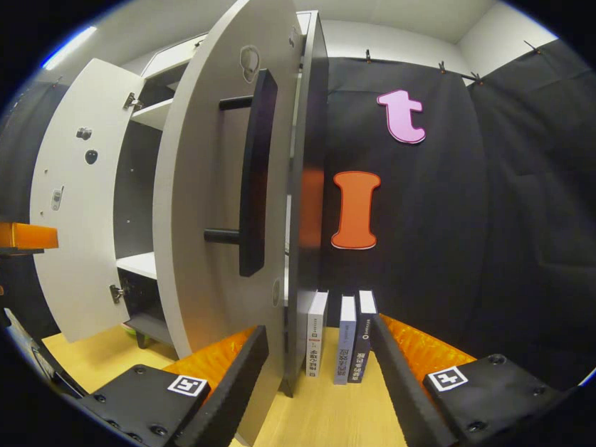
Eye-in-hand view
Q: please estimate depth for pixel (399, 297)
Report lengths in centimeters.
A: It's roughly 81.5 centimeters from the lens.
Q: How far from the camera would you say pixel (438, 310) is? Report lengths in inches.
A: I'd estimate 30.2 inches.
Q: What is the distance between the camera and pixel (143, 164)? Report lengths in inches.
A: Looks like 22.9 inches.
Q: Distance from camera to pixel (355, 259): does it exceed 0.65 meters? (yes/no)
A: yes
